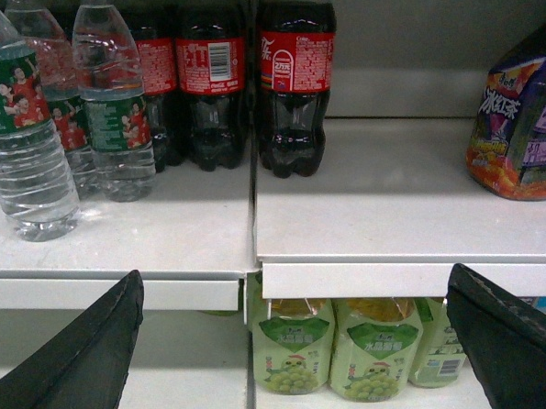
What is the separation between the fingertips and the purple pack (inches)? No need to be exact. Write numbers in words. fifteen inches
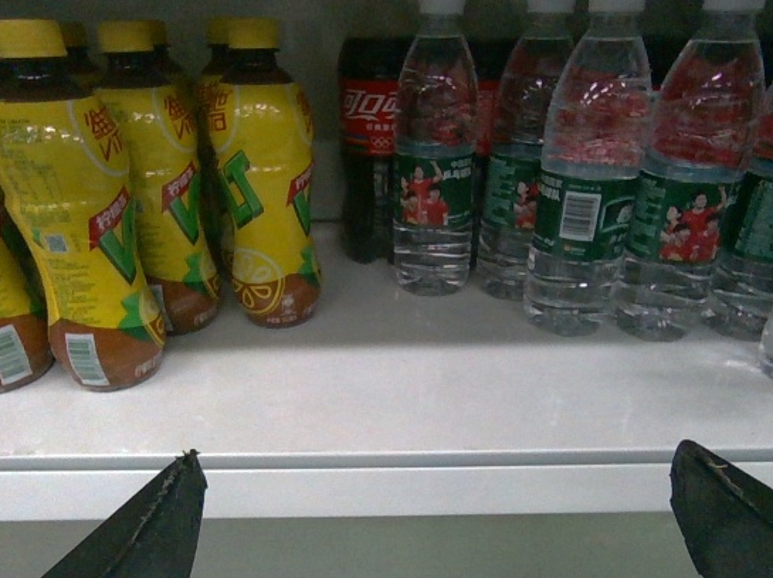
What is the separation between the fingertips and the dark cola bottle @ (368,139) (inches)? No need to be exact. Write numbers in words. sixteen inches
